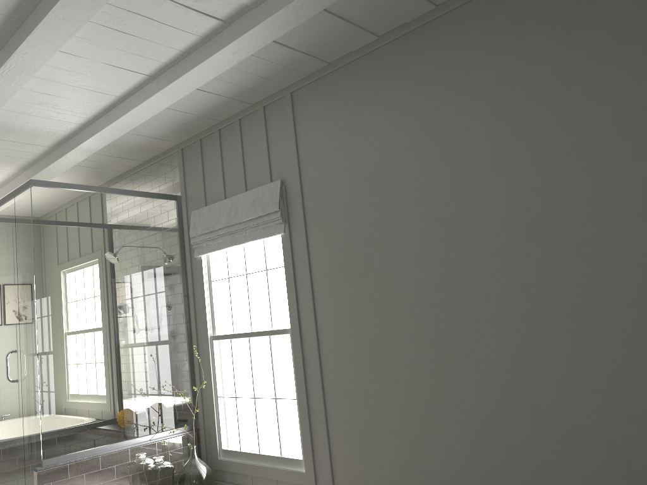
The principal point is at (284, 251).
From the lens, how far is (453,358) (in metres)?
2.87

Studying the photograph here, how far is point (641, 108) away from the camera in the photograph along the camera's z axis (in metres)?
2.30

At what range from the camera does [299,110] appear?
12.1 ft

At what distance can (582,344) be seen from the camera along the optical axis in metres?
2.44

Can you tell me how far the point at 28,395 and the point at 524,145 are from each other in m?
3.41

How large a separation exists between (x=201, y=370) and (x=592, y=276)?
292cm

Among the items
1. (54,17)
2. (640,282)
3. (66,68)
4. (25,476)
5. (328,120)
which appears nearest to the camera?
(640,282)

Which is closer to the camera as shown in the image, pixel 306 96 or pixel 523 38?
pixel 523 38

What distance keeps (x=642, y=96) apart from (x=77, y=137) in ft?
11.8

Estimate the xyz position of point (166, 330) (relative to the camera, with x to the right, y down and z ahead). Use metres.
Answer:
(-0.93, 0.62, 4.38)

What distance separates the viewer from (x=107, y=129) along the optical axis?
12.9 ft

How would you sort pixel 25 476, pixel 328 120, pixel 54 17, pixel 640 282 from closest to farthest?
pixel 640 282 < pixel 54 17 < pixel 328 120 < pixel 25 476

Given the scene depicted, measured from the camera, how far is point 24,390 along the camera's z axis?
3826 millimetres

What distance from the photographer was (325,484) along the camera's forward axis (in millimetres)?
3459

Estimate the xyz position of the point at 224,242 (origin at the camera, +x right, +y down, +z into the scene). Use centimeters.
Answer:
(-45, -7, 417)

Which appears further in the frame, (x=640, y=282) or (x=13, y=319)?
(x=13, y=319)

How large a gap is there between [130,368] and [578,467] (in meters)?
2.95

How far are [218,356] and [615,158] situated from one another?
116 inches

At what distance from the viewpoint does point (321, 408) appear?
348 centimetres

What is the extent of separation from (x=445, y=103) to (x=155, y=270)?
100 inches

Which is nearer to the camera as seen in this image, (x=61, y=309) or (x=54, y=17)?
(x=54, y=17)

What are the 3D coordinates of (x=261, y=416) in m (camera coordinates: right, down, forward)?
(-0.16, 1.16, 3.90)

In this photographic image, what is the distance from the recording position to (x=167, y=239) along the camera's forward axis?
14.9 feet
